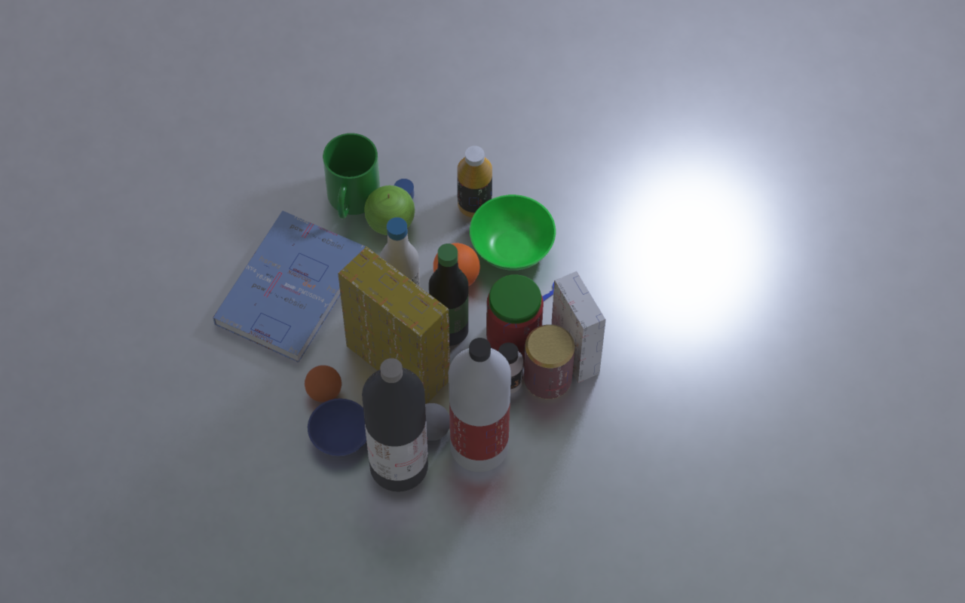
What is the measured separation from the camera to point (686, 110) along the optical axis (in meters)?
3.30

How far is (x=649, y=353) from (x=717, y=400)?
12.9 centimetres

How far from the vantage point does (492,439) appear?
2.88 meters

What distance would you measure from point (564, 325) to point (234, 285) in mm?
528

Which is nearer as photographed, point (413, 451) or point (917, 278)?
point (413, 451)

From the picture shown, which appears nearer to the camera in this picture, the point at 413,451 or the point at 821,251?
the point at 413,451

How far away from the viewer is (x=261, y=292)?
3.09m

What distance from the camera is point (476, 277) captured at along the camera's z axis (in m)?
3.10

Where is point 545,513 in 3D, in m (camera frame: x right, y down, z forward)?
(0.093, 0.315, 2.933)

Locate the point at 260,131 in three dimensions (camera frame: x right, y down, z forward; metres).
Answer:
(-0.367, -0.281, 3.273)

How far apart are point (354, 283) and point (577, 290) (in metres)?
0.33

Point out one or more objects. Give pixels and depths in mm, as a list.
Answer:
- box [394,320]: 2852 mm

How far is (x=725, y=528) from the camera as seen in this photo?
2.92 metres

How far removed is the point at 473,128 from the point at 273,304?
18.49 inches

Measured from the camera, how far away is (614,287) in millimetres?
3126

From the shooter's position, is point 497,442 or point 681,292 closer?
point 497,442

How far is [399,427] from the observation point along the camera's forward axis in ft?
9.07

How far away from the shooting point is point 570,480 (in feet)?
9.71
